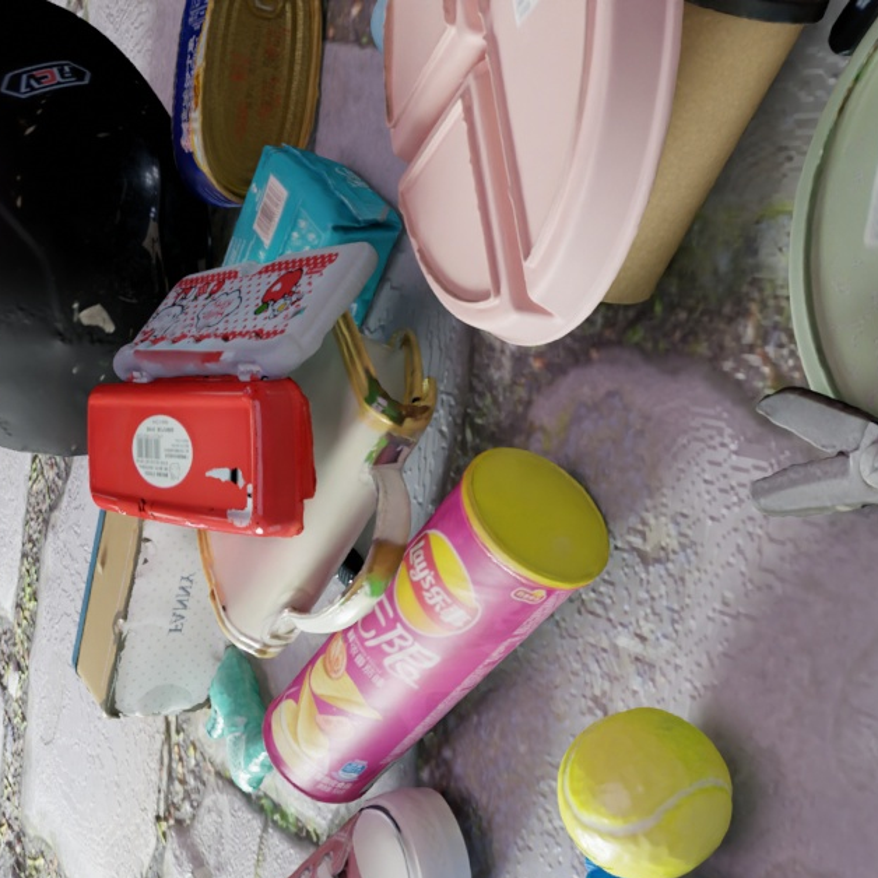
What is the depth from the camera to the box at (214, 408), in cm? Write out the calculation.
Edges: (284, 256), (284, 538)
Real size across the view ≈ 14.5 cm
Size in pixels = 538 − 256 = 282 px
Focal length ≈ 1280 px
Distance from the camera = focal length × real size ÷ size in pixels = 1280 × 14.5 ÷ 282 = 65.8 cm
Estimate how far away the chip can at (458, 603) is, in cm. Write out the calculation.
Edges: (279, 774), (574, 478)
Real size across the view ≈ 19.8 cm
Size in pixels = √((574 − 279)² + (774 − 478)²) = 418 px
Distance from the camera = focal length × real size ÷ size in pixels = 1280 × 19.8 ÷ 418 = 60.6 cm
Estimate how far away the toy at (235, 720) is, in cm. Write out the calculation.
Edges: (229, 646), (243, 792)
Real size across the view ≈ 9.0 cm
Size in pixels = √((243 − 229)² + (792 − 646)²) = 147 px
Distance from the camera = focal length × real size ÷ size in pixels = 1280 × 9.0 ÷ 147 = 78.4 cm
